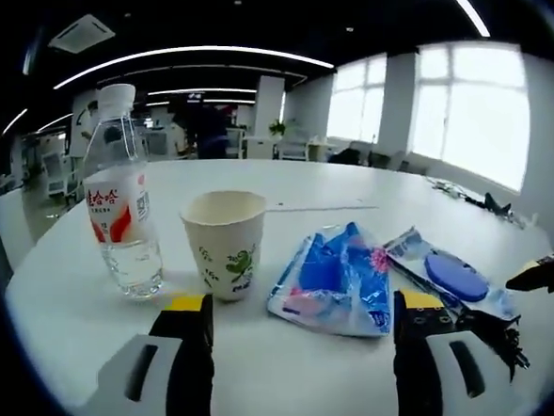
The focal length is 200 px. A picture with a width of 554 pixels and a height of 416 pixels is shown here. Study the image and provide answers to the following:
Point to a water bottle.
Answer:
(118,208)

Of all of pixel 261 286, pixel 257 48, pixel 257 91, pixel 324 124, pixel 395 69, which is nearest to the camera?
pixel 261 286

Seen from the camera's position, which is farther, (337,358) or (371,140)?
(371,140)

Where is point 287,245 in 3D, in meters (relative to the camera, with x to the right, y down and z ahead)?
(0.013, 0.048, 0.253)

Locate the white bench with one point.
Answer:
(71, 289)

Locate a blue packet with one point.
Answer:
[337,280]

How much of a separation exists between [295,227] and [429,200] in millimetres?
550

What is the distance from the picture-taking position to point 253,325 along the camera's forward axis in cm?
13.7

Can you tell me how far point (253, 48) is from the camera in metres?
3.006

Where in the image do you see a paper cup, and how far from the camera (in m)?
(224, 242), 0.129 m

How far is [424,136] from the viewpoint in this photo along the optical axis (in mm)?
2010

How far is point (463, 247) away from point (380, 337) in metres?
0.304

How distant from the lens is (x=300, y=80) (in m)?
5.216

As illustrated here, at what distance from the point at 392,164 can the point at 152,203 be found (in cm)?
199.3

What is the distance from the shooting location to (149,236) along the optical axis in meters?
0.136

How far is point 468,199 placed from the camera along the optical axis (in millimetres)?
663

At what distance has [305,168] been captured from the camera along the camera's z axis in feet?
2.540

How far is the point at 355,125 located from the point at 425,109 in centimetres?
160.5

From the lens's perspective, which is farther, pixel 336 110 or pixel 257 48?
pixel 336 110

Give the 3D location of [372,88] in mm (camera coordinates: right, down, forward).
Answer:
(1670, -2176, 2828)

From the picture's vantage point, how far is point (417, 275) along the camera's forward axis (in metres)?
0.176
